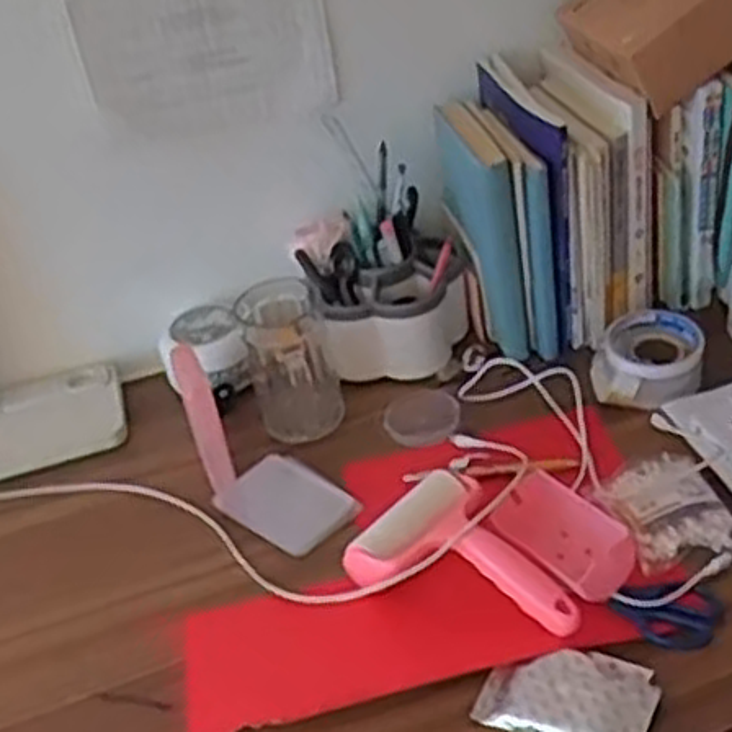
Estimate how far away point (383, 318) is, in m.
0.980
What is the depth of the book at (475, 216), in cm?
102.3
